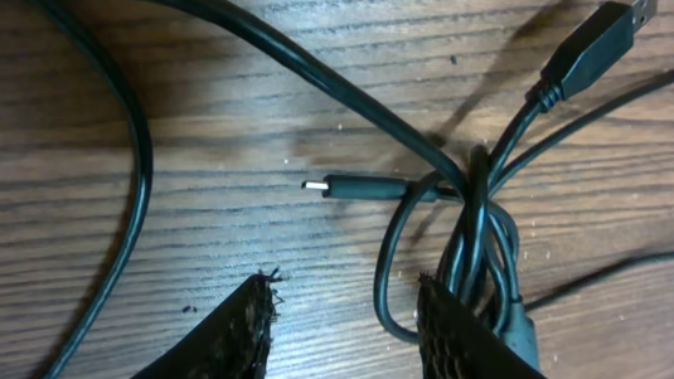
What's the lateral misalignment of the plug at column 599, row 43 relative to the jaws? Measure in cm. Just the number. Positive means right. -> 7.6
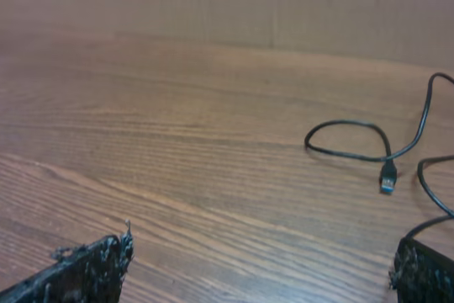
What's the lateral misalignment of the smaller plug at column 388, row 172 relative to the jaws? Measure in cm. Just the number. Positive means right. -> 13.7
